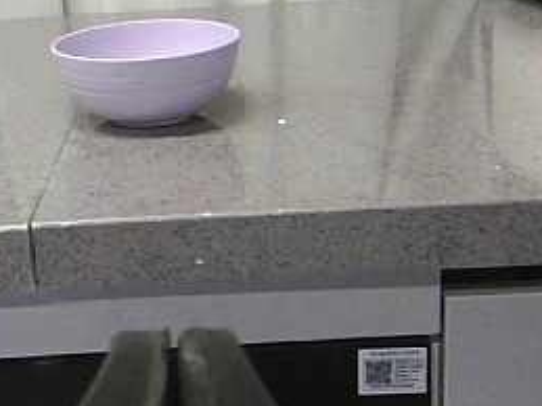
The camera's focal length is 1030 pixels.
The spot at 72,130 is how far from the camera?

72.2 cm or so.

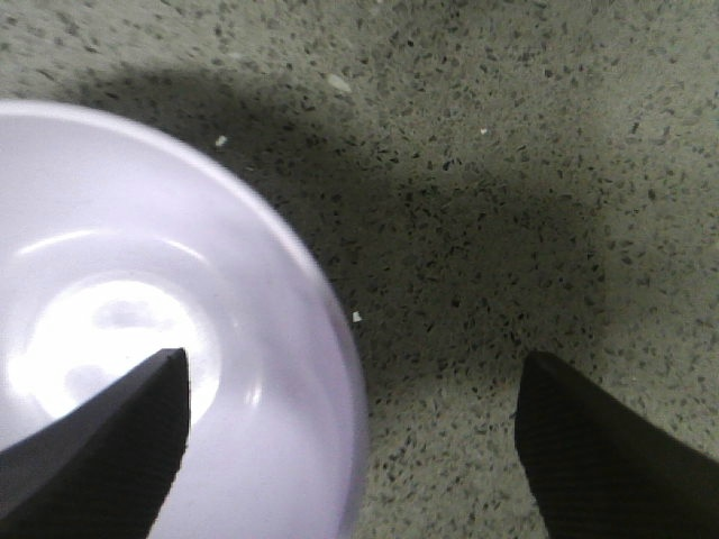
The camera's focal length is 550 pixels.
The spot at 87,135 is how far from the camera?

12.5 cm or so.

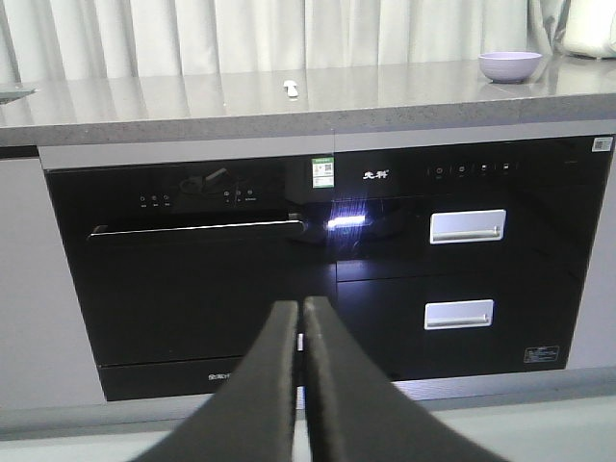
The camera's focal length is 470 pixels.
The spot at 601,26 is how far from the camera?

131.7 cm or so.

